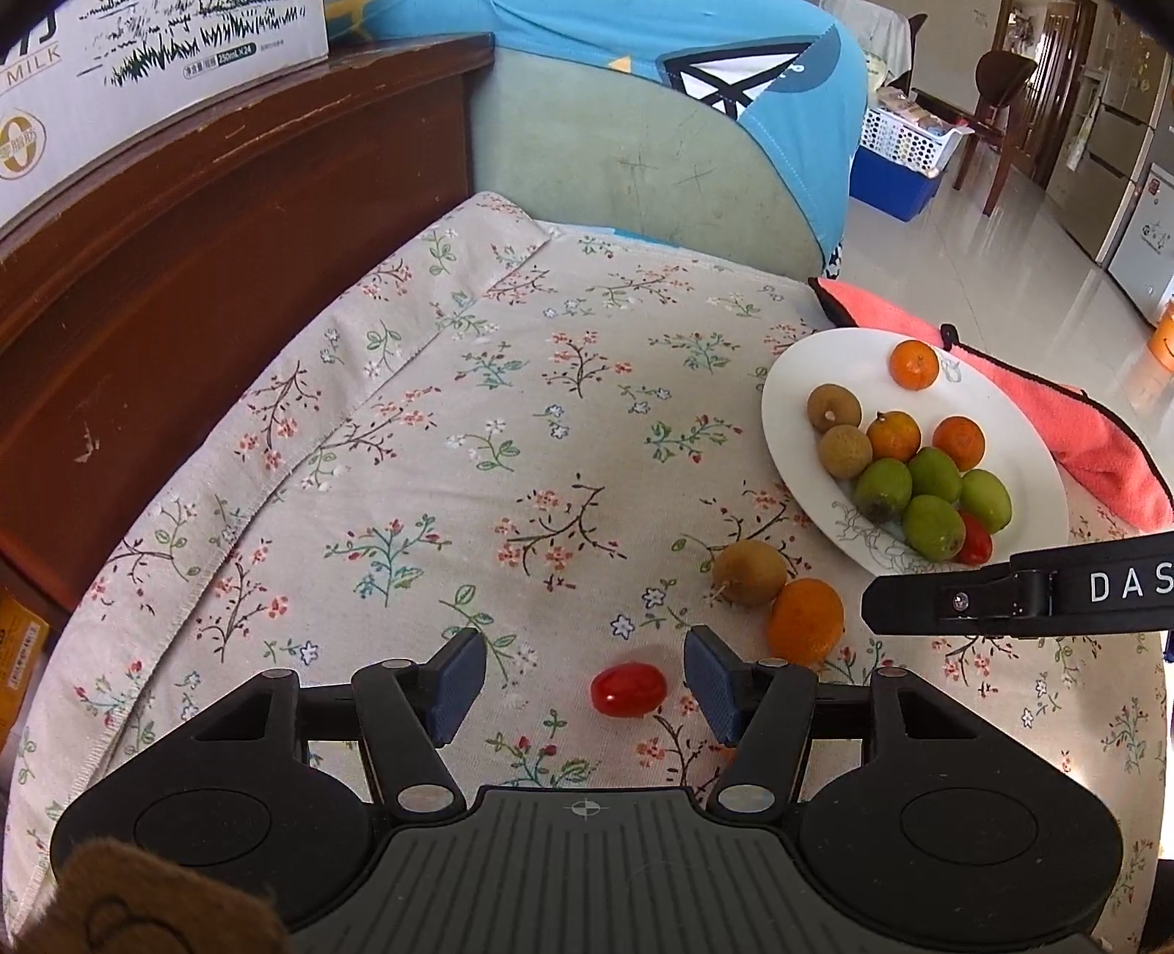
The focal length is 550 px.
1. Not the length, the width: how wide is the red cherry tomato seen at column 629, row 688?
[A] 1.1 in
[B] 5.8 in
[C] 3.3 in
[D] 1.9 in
[A] 1.1 in
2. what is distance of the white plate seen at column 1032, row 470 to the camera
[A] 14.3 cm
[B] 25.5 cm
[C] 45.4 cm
[B] 25.5 cm
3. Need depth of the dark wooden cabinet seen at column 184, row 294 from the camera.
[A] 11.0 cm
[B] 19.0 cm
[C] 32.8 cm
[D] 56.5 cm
[B] 19.0 cm
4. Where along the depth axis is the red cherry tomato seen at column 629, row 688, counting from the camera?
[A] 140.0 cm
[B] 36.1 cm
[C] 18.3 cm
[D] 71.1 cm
[C] 18.3 cm
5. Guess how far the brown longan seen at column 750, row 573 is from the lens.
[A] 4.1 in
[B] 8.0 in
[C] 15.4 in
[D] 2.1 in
[B] 8.0 in
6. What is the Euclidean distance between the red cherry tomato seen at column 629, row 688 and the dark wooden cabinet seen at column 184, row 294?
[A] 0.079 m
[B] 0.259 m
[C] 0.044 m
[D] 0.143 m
[B] 0.259 m
